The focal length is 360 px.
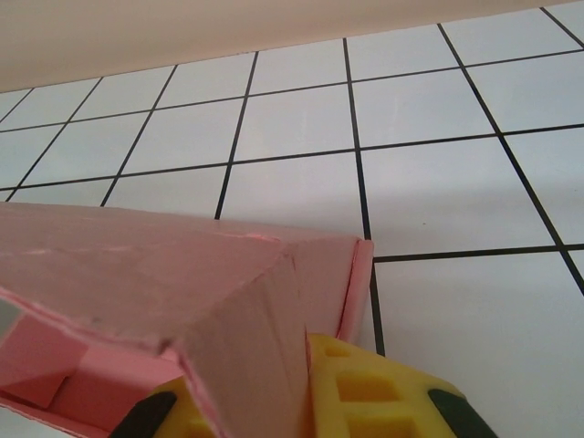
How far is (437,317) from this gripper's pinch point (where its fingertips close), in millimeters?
110

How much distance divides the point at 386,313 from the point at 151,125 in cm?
28.3

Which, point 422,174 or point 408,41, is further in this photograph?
point 408,41

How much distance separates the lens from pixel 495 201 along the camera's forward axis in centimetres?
21.7

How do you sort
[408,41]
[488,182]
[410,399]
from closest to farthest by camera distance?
[410,399] → [488,182] → [408,41]

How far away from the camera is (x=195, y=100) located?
36.4 centimetres

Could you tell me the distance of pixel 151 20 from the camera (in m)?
0.428

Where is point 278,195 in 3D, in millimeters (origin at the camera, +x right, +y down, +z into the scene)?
(-9, -19, 253)

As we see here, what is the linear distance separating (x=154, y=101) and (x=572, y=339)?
15.43 inches

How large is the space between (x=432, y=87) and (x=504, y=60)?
0.237ft

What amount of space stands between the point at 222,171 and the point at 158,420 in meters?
0.239

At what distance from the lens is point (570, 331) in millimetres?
162

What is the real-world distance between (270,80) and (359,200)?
0.631ft

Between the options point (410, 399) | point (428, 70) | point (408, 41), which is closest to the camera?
point (410, 399)

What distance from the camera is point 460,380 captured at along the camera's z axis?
157mm

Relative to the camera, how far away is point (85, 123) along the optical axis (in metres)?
0.374

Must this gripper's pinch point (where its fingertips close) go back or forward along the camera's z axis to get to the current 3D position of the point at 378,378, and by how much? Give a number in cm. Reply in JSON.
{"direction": "back", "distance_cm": 2.3}

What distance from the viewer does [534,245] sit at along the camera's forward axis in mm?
193

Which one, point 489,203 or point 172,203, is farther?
point 172,203

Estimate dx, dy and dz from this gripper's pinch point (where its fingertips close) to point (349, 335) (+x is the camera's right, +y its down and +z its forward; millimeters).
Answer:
(26, 20, 81)

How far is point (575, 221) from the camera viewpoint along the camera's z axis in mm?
198

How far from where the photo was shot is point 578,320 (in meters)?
0.164

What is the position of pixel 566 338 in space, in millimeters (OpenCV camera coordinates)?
(123, 52, 160)

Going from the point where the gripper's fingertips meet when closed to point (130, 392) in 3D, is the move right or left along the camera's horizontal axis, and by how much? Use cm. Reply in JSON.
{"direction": "left", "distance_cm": 8.8}

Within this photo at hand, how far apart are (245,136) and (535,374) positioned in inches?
9.95

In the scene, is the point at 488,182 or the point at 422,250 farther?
the point at 488,182

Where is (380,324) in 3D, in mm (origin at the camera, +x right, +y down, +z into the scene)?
(45, 51, 180)
